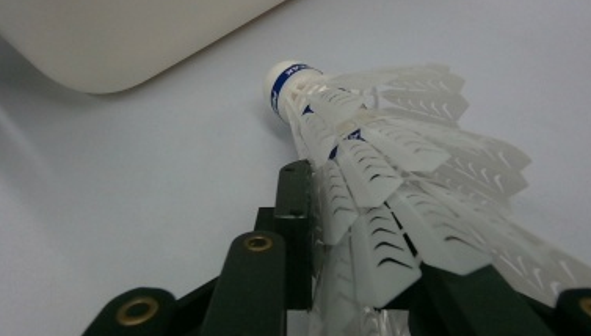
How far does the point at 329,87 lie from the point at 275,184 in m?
0.047

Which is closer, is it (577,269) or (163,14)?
(577,269)

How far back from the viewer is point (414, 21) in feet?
0.681

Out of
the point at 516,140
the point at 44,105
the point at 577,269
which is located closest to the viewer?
the point at 577,269

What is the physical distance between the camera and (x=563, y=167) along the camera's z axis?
0.458 ft

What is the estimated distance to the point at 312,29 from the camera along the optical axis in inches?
8.06

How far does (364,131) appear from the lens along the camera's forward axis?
9.3 centimetres

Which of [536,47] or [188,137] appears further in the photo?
[536,47]

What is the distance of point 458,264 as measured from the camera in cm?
6.4

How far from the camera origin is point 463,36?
197mm

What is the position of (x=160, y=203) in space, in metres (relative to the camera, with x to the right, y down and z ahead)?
(-0.053, 0.014, 0.135)

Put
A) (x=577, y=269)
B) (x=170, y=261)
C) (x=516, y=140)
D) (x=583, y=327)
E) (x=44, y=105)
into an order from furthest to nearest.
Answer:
1. (x=44, y=105)
2. (x=516, y=140)
3. (x=170, y=261)
4. (x=577, y=269)
5. (x=583, y=327)

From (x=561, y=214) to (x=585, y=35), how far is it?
0.136 metres

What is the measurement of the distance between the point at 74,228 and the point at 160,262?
0.039 metres

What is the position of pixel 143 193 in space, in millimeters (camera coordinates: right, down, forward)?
(-61, 10, 138)

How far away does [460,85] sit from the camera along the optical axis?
168 mm

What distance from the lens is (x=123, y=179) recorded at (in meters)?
0.143

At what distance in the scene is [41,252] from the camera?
12.5 centimetres

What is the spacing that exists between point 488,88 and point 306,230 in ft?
0.476

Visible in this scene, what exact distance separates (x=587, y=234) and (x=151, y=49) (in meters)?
0.196

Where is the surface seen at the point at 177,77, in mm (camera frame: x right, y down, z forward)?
(-62, -48, 181)

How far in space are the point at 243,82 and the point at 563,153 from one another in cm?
15.2

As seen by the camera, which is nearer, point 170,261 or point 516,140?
point 170,261
